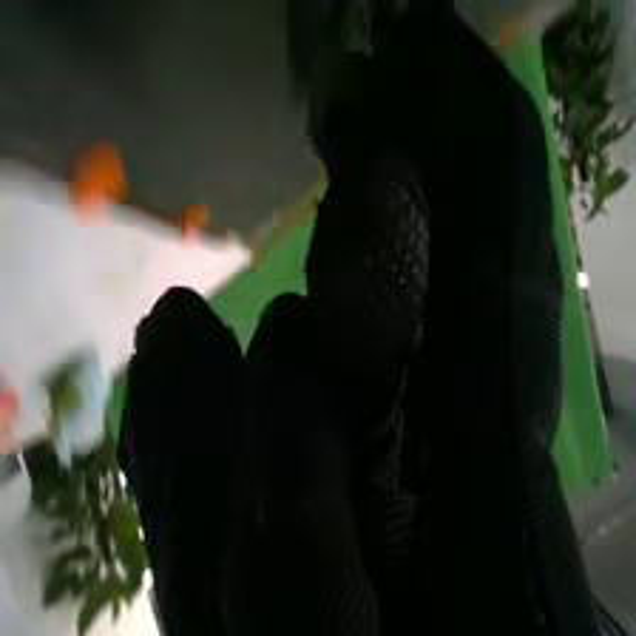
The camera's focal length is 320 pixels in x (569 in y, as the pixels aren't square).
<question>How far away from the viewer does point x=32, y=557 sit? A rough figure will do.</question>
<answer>234 centimeters</answer>
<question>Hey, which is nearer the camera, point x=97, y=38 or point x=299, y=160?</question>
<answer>point x=97, y=38</answer>
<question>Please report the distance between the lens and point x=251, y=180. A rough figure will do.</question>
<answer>19 centimeters</answer>
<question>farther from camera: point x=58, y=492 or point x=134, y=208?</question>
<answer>point x=58, y=492</answer>
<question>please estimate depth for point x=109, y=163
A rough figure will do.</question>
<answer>11 centimeters</answer>
